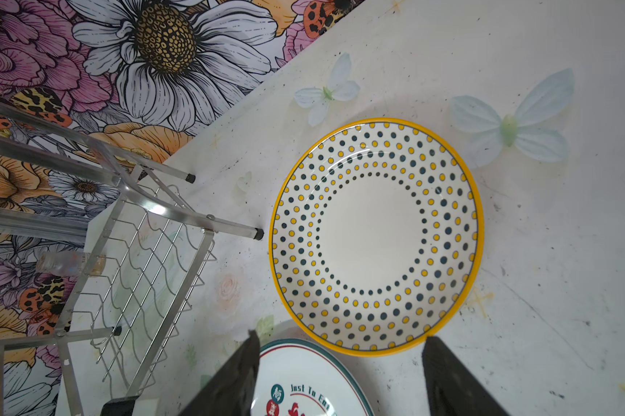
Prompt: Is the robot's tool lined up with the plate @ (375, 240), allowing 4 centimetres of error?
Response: nope

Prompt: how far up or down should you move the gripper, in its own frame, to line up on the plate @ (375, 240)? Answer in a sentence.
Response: In the end effector's frame, the vertical correction needed to align with the plate @ (375, 240) is 57 millimetres down.

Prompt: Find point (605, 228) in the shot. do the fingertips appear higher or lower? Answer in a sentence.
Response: The fingertips are lower in the shot.

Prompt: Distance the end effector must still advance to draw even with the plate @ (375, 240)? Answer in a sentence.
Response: The forward offset of the plate @ (375, 240) from the gripper's fingertips along the gripper's axis is 157 millimetres.

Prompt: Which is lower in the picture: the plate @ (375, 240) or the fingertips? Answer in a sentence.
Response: The fingertips are lower in the picture.

